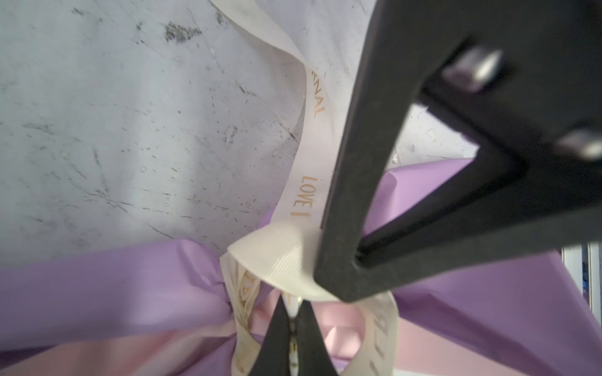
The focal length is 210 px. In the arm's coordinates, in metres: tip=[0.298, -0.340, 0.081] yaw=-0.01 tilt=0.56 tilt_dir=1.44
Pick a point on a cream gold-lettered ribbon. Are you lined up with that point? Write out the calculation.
Cream gold-lettered ribbon: at (277, 251)
Where the gripper would land: (286, 265)
Error right in the picture ≈ -0.008 m
Error up in the picture ≈ 0.028 m
Picture right, in the arm's axes = (cos(yaw), sin(yaw)) = (cos(-0.01), sin(-0.01)) = (1.000, -0.010)
Picture up, in the arm's axes = (-sin(yaw), cos(yaw)) = (0.010, 1.000)
Move = error right × picture right + error up × picture up = -0.008 × (1.000, -0.010) + 0.028 × (0.010, 1.000) = (-0.008, 0.028) m
Goal = tip + move = (0.298, -0.340) + (-0.008, 0.028) = (0.290, -0.312) m
Distance to move = √((-0.008)² + 0.028²) = 0.029 m
Lined up (within 0.02 m)? 0.029 ≥ 0.02, so no
